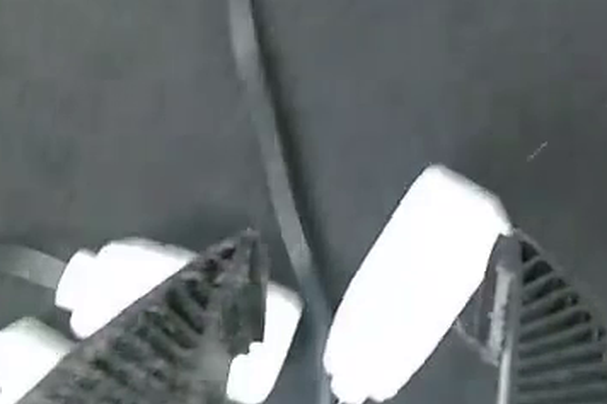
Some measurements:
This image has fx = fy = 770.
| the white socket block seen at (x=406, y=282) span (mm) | 61 |
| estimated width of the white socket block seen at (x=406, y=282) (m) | 0.024 |
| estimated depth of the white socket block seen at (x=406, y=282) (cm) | 17.2 |
